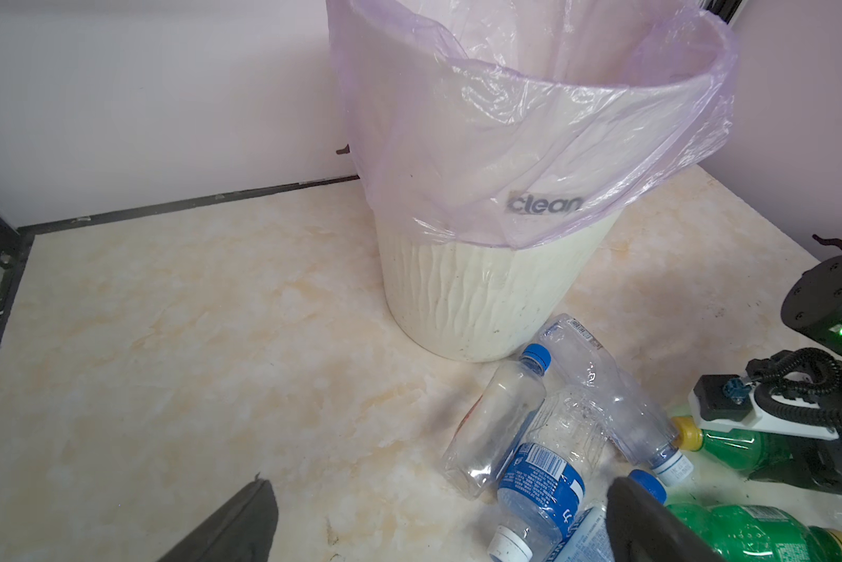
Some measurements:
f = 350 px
Input: In image terms, which way, right or left, should the gripper shift to go from the blue-capped bottle at 492,428 over to the green-labelled bottle at 748,450?
Output: Right
Input: Taking x to grow rightward, would the offset dx = x_object - x_centre for the yellow cap at 688,441 be negative or positive?
Output: Positive
Input: If the gripper is at the image centre, which way, left or right, must it move in the image to get away from the yellow cap at 688,441?
Output: Left
Input: Which half of the photo, right or left, would you crop off to get rid of the green bottle at 779,553?
Output: Right
Input: After rotating this photo by 180 degrees, is the blue-capped bottle at 492,428 to the left or right of the green bottle at 779,553?
Output: Right
Input: Before grasping, the arm should get the green-labelled bottle at 748,450 into the image centre. Should the camera yaw right or left?
Output: Right
